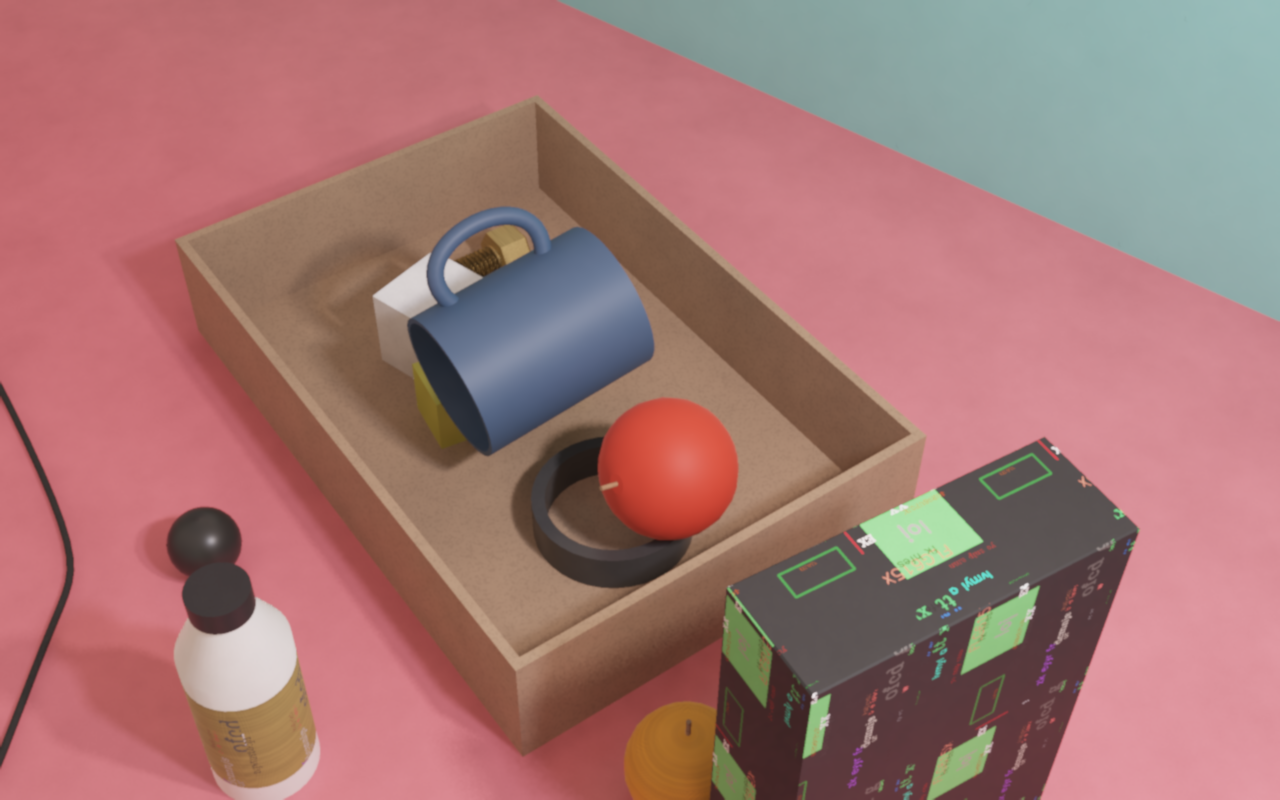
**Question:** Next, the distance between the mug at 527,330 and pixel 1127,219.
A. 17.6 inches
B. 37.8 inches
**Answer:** A.

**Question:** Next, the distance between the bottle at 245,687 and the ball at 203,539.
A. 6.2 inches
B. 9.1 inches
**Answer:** A.

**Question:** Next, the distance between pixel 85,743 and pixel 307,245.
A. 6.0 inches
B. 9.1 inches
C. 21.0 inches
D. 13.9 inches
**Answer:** D.

